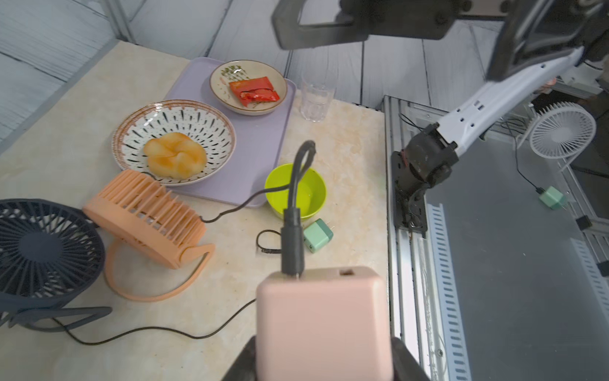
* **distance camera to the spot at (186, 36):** 0.639 m
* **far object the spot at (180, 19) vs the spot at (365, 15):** the spot at (180, 19)
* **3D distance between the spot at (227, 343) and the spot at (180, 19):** 0.667 m
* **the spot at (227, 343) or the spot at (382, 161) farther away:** the spot at (382, 161)
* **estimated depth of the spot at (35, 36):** 0.485 m
